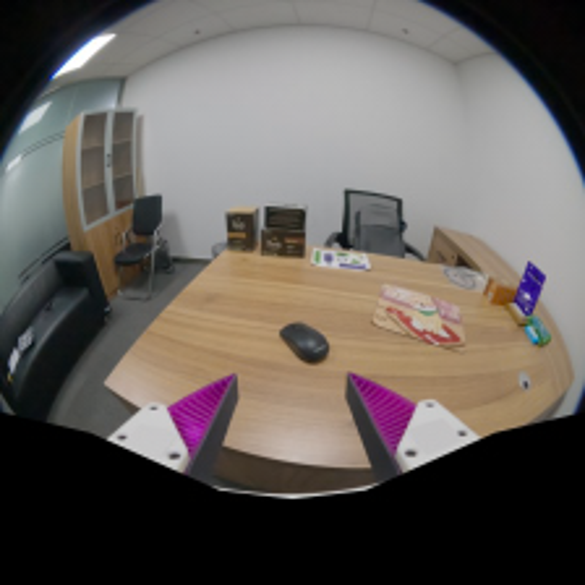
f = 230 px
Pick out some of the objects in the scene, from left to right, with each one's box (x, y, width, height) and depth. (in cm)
black mesh office chair: [115, 193, 57, 107], 171.3 cm
brown cardboard box: [227, 206, 32, 45], 74.3 cm
brown cardboard box: [261, 230, 45, 29], 74.5 cm
brown cardboard box: [264, 204, 42, 26], 71.2 cm
black computer mouse: [279, 321, 50, 42], 41.5 cm
black mesh office chair: [324, 191, 102, 70], 132.1 cm

